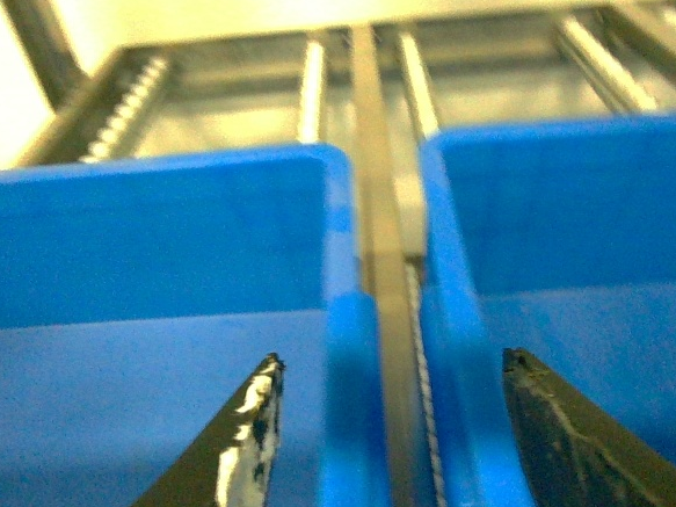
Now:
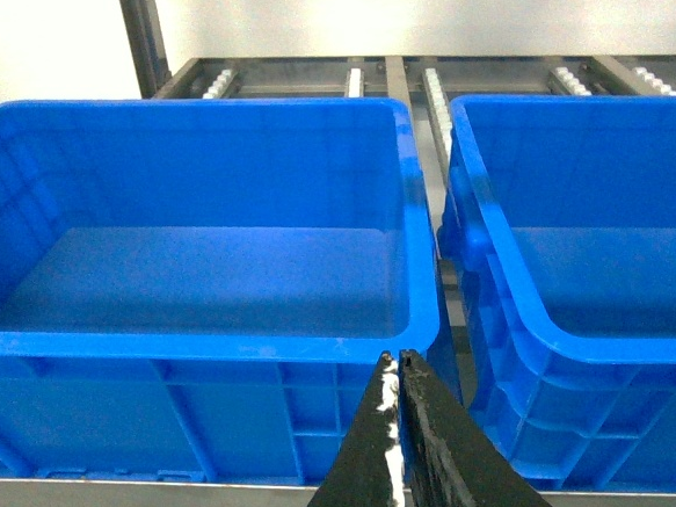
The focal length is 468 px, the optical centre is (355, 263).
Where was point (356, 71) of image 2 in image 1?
[316, 49]
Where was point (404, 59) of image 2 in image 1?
[374, 28]
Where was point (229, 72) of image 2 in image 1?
[160, 61]
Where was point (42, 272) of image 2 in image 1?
out of view
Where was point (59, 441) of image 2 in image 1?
out of view
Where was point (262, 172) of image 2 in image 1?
[155, 256]
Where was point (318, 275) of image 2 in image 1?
hidden
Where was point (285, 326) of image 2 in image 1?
hidden
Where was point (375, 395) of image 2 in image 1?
on the gripper
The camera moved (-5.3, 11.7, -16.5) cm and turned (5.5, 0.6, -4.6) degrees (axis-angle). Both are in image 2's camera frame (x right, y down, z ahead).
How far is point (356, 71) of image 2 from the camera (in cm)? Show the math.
Same point in image 1: (316, 49)
Lens distortion: small
With the camera's turn undone = (316, 49) rotated by (-5.5, -0.6, 4.6) degrees = (328, 99)
Parallax in x = 328 - 356 = -28 px
Pixels from centre = 328 - 355 = -27 px
Depth = (focal length * move right - pixels from centre * move ahead) / parallax = (468 * (-5.3) - (-27) * (-16.5)) / (-28) = (-2480.4 - 445.5) / (-28) = -2925.9 / (-28) = 104.5 cm
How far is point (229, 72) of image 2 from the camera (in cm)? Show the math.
Same point in image 1: (160, 61)
Lens distortion: small
With the camera's turn undone = (160, 61) rotated by (-5.5, -0.6, 4.6) degrees = (176, 97)
Parallax in x = 176 - 229 = -53 px
Pixels from centre = 176 - 355 = -179 px
Depth = (focal length * move right - pixels from centre * move ahead) / parallax = (468 * (-5.3) - (-179) * (-16.5)) / (-53) = (-2480.4 - 2953.5) / (-53) = -5433.9 / (-53) = 102.5 cm
